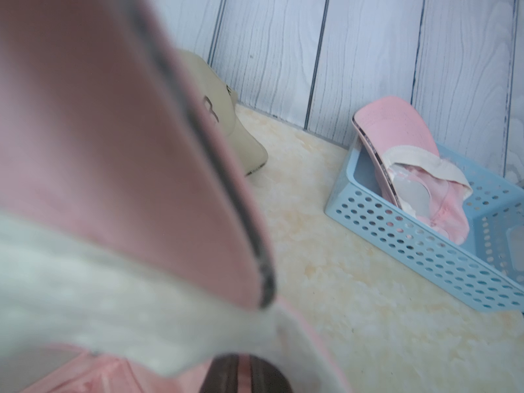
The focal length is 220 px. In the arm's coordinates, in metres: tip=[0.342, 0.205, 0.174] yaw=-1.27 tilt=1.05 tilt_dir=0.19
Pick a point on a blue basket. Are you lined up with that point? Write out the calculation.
Blue basket: pixel (482, 271)
Where the gripper would land, going straight down: (215, 351)
Error right in the image ≈ 0.301 m
Error up in the image ≈ 0.079 m
Image right, in the arm's axes = (cos(yaw), sin(yaw)) = (cos(-1.27), sin(-1.27)) = (0.296, -0.955)
Image up, in the arm's axes = (-sin(yaw), cos(yaw)) = (0.955, 0.296)
Move = error right × image right + error up × image up = 0.301 × (0.296, -0.955) + 0.079 × (0.955, 0.296) = (0.165, -0.264) m
Goal = tip + move = (0.342, 0.205) + (0.165, -0.264) = (0.507, -0.059) m
Length of the move = √(0.165² + (-0.264)²) = 0.311 m
Lined up (within 0.02 m)? 0.311 ≥ 0.02, so no
